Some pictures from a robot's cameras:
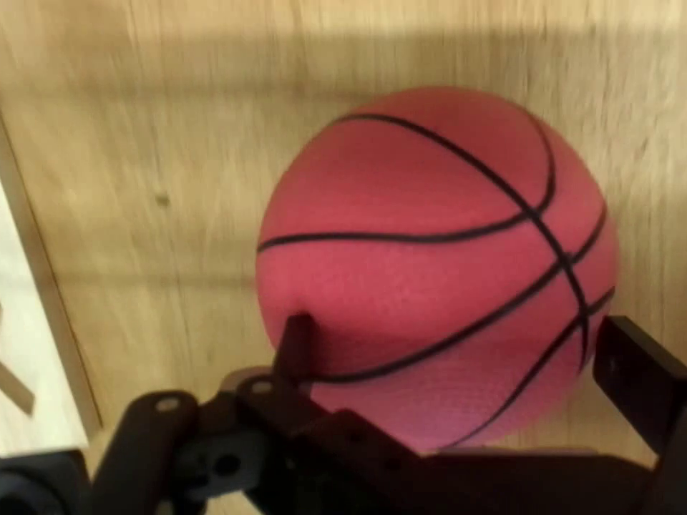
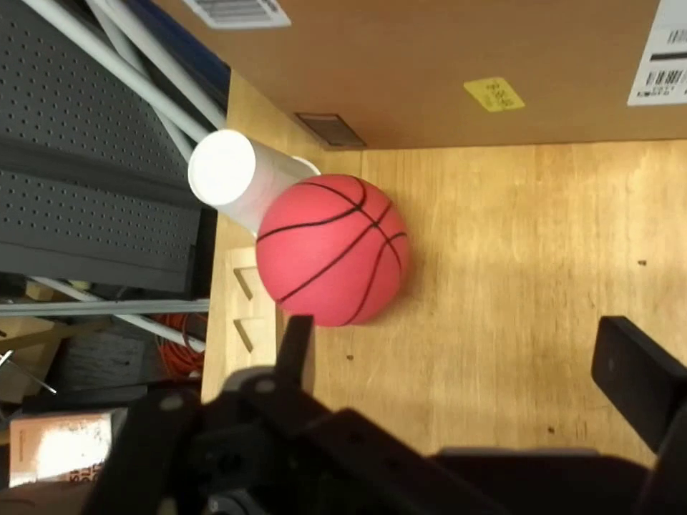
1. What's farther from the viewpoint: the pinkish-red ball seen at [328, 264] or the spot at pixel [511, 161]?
The spot at pixel [511, 161].
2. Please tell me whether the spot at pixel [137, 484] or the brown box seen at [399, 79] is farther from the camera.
The brown box seen at [399, 79].
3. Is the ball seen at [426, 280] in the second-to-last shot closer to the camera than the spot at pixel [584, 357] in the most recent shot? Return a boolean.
True
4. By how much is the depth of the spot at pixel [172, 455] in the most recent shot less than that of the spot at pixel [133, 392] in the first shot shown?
0.185 m.
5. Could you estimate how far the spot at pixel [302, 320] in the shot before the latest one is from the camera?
0.150 m.
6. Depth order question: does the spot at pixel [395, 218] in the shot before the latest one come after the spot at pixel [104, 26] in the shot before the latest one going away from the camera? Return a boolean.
False
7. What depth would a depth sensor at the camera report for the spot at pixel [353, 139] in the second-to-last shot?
0.153 m.
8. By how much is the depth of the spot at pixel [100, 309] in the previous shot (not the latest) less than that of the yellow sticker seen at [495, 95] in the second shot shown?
0.062 m.
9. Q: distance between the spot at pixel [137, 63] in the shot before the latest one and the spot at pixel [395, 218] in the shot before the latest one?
0.158 m.
